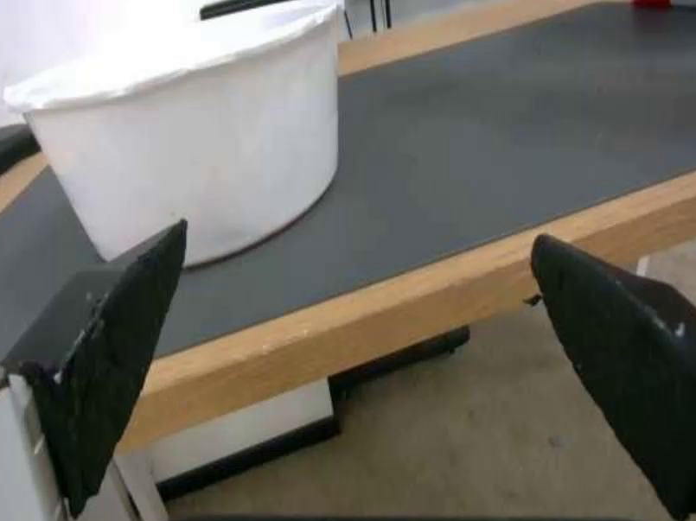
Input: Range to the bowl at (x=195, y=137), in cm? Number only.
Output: 22.5
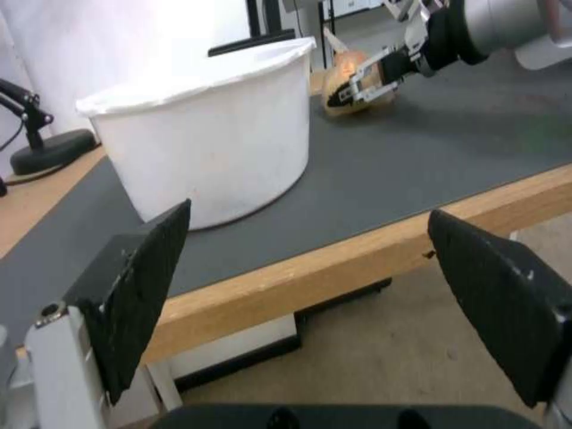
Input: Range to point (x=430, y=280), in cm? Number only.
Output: 128.9
